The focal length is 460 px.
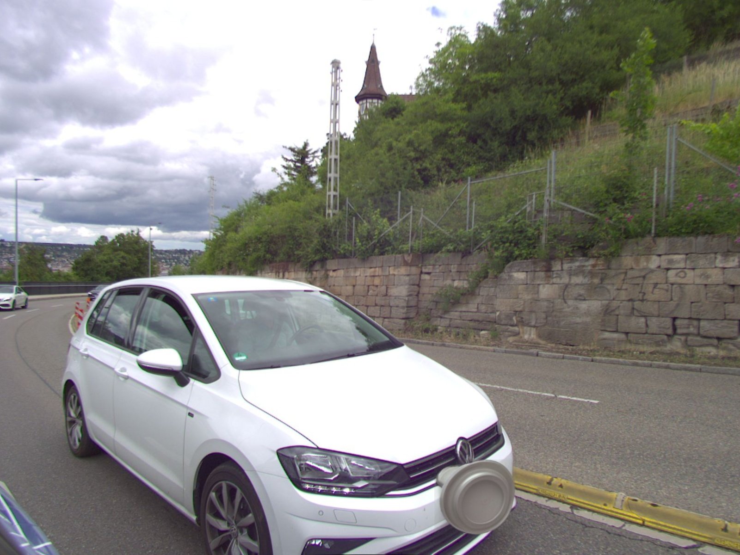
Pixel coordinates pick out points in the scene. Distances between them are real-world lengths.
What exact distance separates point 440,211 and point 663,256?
8.12m

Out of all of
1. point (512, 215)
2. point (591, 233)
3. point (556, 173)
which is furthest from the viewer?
point (556, 173)

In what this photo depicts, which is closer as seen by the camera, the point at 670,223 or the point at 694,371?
the point at 694,371

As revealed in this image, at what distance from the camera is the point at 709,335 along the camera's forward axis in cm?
811

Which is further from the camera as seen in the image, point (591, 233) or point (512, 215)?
point (512, 215)

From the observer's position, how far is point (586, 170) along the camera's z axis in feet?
41.8

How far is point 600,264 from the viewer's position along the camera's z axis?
9380mm

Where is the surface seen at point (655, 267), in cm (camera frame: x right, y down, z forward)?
(540, -19, 872)

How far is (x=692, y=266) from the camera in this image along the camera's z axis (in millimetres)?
8303

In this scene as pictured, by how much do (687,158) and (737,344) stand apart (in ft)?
17.5

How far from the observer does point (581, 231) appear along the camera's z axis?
33.5 ft

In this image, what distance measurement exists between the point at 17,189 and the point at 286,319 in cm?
4858

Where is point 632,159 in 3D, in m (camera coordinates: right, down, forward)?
(5.65, -2.47, 9.92)

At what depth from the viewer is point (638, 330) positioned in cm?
877

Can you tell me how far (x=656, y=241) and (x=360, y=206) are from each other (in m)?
9.76

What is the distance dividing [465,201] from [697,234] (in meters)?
7.49

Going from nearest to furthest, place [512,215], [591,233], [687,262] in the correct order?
[687,262] < [591,233] < [512,215]

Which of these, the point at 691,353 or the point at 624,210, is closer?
the point at 691,353

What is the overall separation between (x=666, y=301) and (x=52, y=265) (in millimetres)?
61855

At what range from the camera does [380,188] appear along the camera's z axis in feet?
55.8

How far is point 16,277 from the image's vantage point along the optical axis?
4757 centimetres

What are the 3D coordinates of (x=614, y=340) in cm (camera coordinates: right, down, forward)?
(481, 121, 910)

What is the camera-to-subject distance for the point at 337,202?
661 inches
